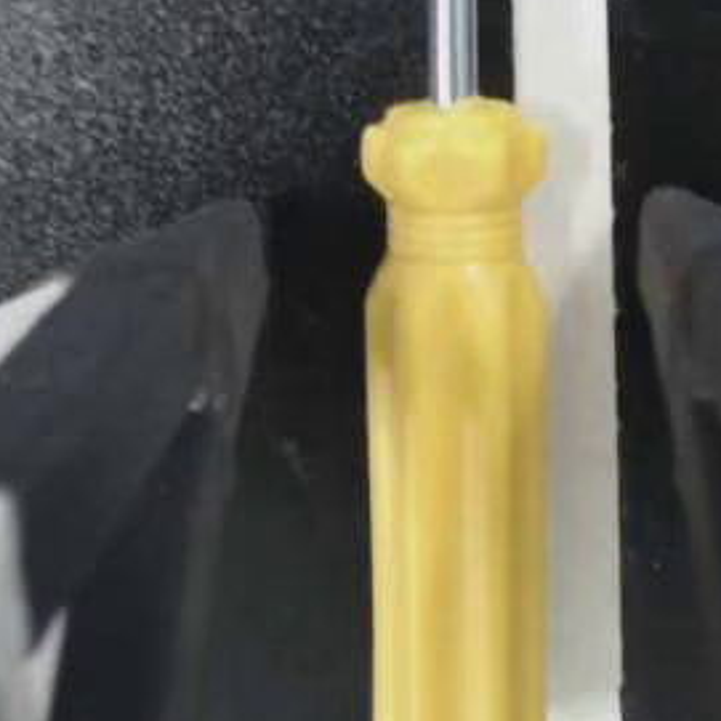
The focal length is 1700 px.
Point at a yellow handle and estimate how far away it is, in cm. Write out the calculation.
Pixel: (456, 317)
Edge pixels: (370, 444), (543, 441)
Apparent span = √((543 − 370)² + (444 − 441)²) = 173 px
Physical span ≈ 1.6 cm
Depth = focal length × physical span ÷ apparent span = 1700 × 1.6 ÷ 173 = 15.7 cm
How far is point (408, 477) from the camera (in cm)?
15.4
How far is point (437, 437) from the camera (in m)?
0.152
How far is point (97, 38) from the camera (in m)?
0.167
